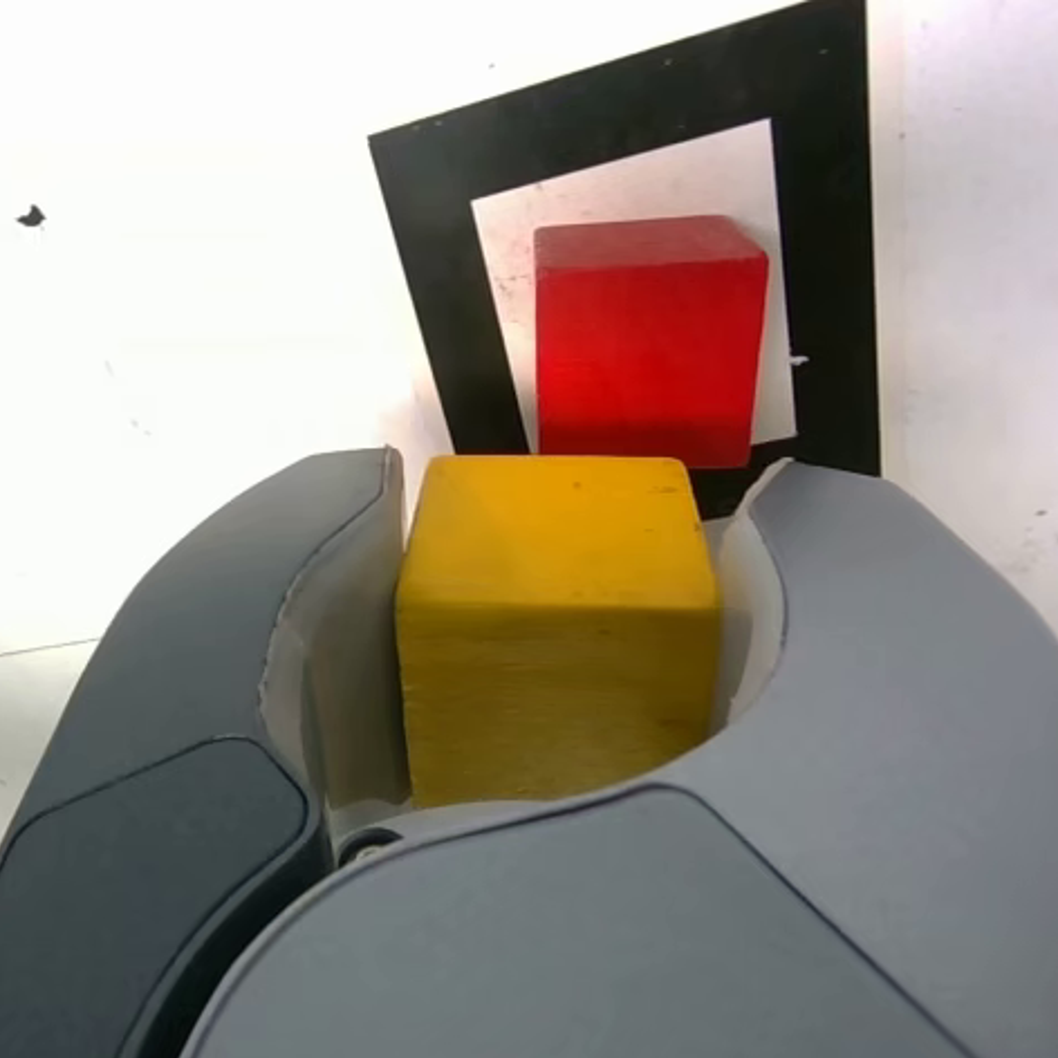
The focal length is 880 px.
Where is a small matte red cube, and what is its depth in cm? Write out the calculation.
Location: (646, 303)
Edge pixels: (536, 341), (760, 341)
Span in pixels = 760 − 536 = 224 px
True span ≈ 3.9 cm
Depth = focal length × true span ÷ span in pixels = 880 × 3.9 ÷ 224 = 15.3 cm
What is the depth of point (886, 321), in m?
0.189
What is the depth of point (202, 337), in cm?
21.0
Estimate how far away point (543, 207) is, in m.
0.186
